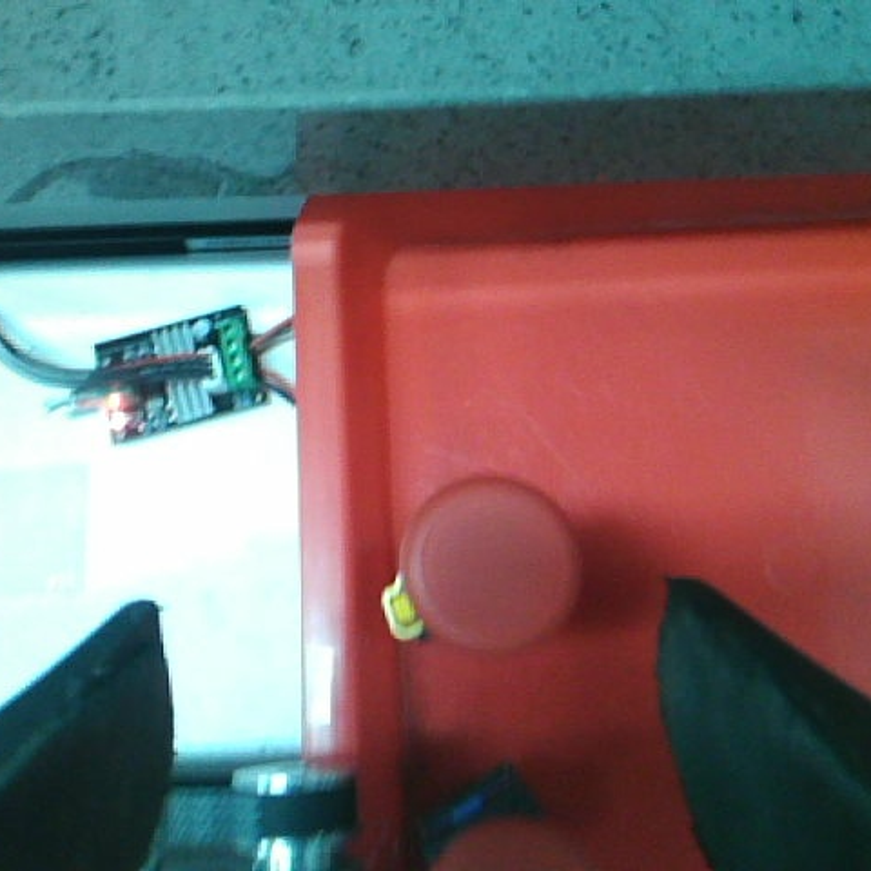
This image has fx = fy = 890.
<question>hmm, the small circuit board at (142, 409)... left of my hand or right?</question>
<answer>Left.</answer>
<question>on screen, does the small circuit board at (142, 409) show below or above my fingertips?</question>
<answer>Above.</answer>
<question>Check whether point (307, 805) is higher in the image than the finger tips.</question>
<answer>No.</answer>
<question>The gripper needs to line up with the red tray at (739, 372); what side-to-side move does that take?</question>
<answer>96 millimeters to the right.</answer>
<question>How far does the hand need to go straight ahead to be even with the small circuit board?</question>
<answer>Approximately 161 millimeters.</answer>
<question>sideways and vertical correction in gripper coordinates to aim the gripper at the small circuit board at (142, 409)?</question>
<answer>85 millimeters to the left and 25 millimeters down.</answer>
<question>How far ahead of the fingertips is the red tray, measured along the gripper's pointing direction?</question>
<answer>Approximately 159 millimeters.</answer>
